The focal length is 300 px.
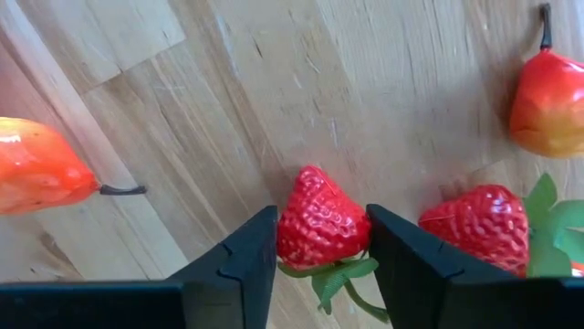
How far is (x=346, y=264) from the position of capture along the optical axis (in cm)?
9.6

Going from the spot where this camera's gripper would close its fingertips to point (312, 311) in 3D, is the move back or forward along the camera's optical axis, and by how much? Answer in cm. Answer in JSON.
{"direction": "forward", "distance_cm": 2.2}

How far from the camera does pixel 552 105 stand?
0.286 feet

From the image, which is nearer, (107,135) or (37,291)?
(37,291)

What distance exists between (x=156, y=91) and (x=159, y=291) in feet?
0.285

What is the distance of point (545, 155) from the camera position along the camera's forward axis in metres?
0.095

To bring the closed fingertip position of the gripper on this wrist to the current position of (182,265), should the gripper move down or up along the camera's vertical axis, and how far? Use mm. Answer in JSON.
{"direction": "down", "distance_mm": 24}

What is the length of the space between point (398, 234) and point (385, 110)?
1.86 inches

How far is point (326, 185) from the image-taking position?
0.103m

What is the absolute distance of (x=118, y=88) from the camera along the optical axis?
0.102 metres

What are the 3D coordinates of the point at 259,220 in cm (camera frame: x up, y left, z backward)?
(-1.7, 1.1, -8.9)

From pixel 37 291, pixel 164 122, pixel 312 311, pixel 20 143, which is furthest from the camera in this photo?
pixel 312 311

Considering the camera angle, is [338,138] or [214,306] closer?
[214,306]

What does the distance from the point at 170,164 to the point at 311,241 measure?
0.061 metres

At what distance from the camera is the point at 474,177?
0.114 m

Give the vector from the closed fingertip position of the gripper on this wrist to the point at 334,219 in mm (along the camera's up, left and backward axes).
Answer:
(1, -1, 17)

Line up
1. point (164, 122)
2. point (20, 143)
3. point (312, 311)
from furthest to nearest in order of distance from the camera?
point (312, 311), point (164, 122), point (20, 143)

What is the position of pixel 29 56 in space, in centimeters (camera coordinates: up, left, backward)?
(3.7, 9.1, -9.9)

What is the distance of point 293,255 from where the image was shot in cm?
9.3

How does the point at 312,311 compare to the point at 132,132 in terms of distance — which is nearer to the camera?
the point at 132,132

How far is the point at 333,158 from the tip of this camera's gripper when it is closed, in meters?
0.021

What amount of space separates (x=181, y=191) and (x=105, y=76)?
4.8 cm

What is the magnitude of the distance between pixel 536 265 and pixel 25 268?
195mm

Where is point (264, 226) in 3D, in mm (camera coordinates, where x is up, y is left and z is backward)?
(-18, 10, -84)

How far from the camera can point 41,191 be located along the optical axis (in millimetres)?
89

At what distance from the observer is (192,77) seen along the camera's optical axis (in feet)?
0.335
